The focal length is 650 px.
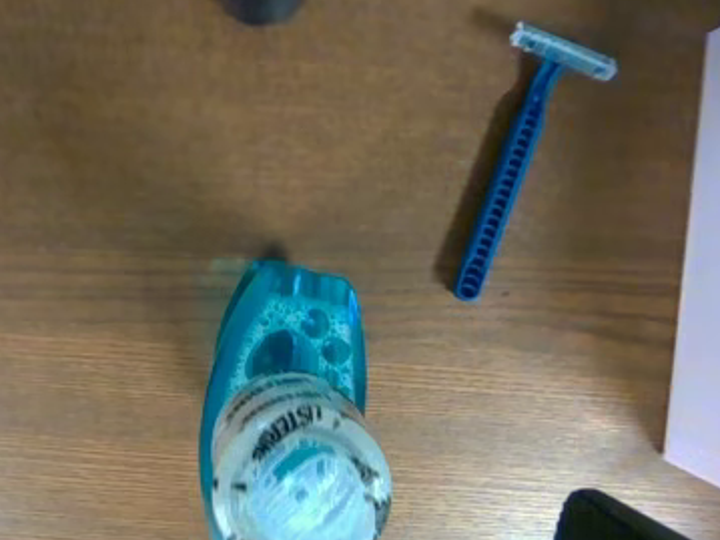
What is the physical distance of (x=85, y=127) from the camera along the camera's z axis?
0.265 m

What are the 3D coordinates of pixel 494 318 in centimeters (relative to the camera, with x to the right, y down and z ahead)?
(5.8, 2.2, 30.0)

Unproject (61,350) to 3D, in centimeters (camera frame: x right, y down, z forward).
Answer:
(-12.9, 3.5, 26.5)

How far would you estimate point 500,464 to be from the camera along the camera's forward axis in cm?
30.3

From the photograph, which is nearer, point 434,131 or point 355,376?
point 355,376

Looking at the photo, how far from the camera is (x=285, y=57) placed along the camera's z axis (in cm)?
28.1

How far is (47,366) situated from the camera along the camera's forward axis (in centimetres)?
26.4

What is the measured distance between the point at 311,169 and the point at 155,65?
8.0 centimetres

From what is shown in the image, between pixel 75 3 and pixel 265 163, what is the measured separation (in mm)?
105

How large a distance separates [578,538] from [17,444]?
24.9cm

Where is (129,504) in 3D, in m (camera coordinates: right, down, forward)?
(-0.102, 0.104, 0.272)

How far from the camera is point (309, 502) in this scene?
4.26 inches

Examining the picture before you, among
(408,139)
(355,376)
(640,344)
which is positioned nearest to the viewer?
(355,376)

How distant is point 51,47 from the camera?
26.2 cm

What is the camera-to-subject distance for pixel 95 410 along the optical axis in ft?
0.881

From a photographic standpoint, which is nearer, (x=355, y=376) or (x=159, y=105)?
(x=355, y=376)

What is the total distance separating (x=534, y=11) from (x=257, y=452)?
25.5 centimetres

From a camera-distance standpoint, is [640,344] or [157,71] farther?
[640,344]

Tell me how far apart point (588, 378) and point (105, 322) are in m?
0.216

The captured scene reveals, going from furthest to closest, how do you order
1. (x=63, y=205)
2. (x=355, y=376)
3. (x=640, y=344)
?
(x=640, y=344) → (x=63, y=205) → (x=355, y=376)

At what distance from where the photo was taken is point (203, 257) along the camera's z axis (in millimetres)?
276

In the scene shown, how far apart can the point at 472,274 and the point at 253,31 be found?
0.139 metres

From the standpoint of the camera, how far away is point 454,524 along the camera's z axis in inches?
11.82
